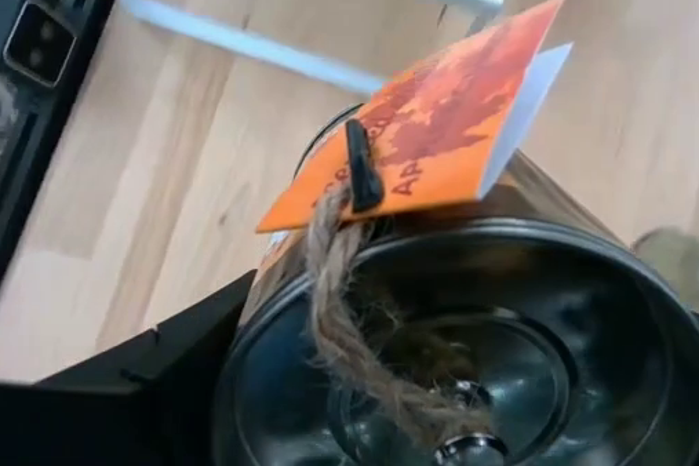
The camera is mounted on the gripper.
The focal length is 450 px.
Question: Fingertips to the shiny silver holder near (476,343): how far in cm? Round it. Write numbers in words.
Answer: three centimetres

